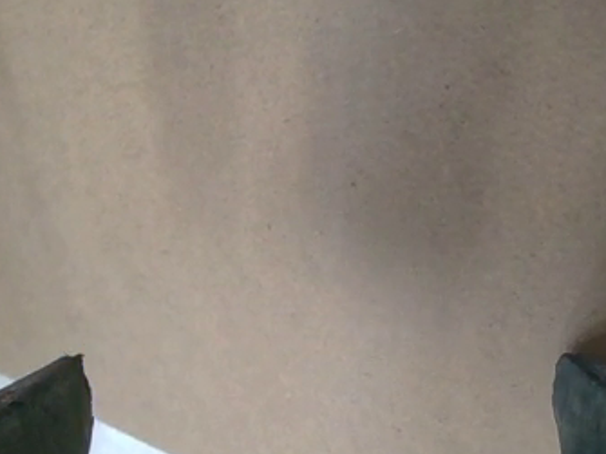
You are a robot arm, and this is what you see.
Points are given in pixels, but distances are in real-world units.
Next, the distance between point (104, 58) and point (521, 344). Answer in a sentence.

A string stretched from point (104, 58) to point (521, 344) would measure 4.4 inches.

is the camera less than 10 inches away from point (375, 415)

Yes.

Of point (205, 362) and point (521, 344), which lies nearer to the camera? Answer in a sentence.

Between point (205, 362) and point (521, 344), the lens is nearest to point (521, 344).

I want to know how far point (85, 252) is from the camera. Answer in a sentence.

Point (85, 252) has a depth from the camera of 9.0 inches.

Guess how far point (223, 67) is from the lens. Answer in a sentence.

Point (223, 67) appears at a camera distance of 6.4 inches.

Point (51, 440) — depth? Answer in a sentence.

Point (51, 440) lies at roughly 5.0 inches from the camera.

Estimate the camera's range to point (104, 58). Answer in a sentence.

The estimated depth of point (104, 58) from the camera is 7.2 inches.

How distant is point (223, 67) from point (375, 415)? Answer in a sentence.

Taking depth into account, point (375, 415) and point (223, 67) are 3.5 inches apart.

